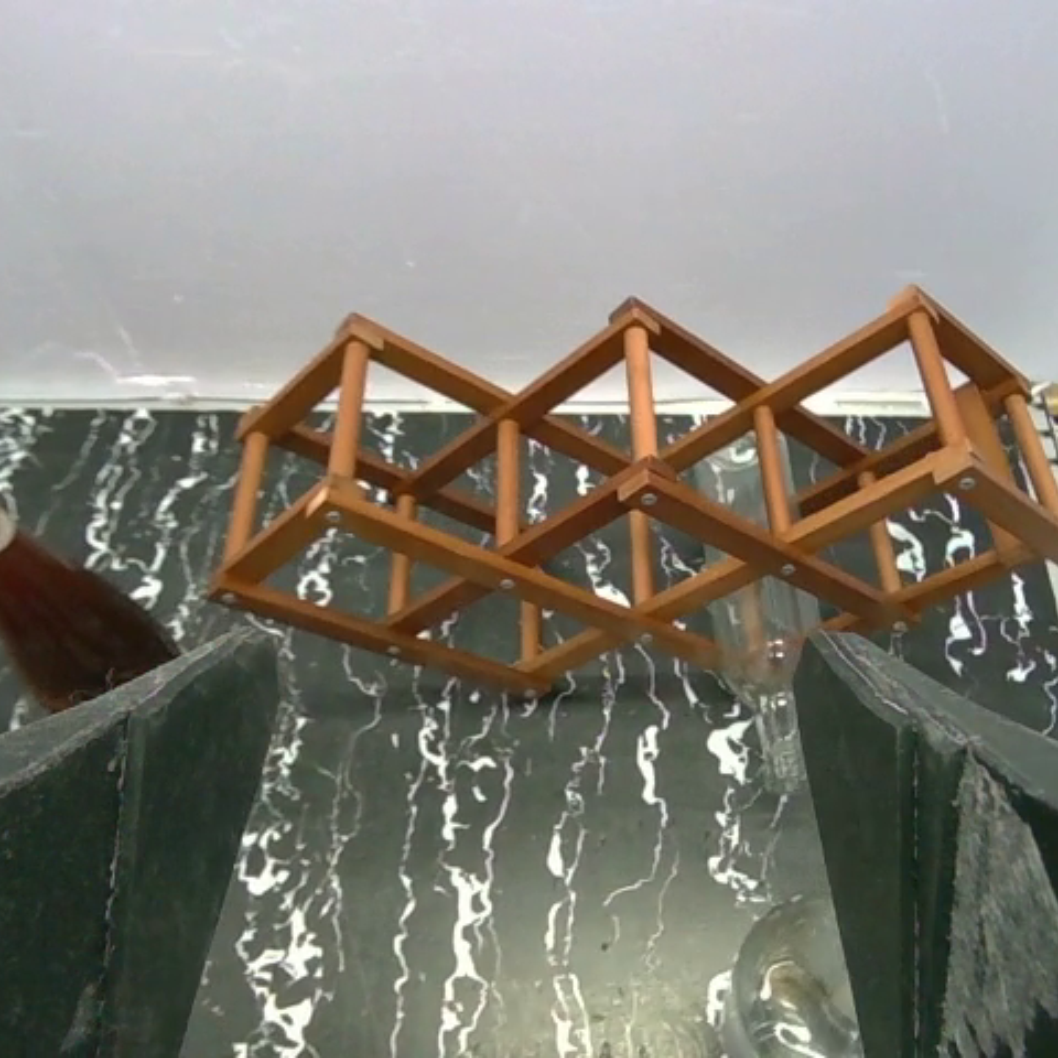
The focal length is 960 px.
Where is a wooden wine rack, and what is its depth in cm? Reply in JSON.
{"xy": [946, 457], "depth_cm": 46.1}
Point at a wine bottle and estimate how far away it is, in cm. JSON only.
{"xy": [82, 640], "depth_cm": 48.4}
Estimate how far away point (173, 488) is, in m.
0.764
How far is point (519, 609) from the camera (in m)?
0.691
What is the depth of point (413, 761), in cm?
62.9
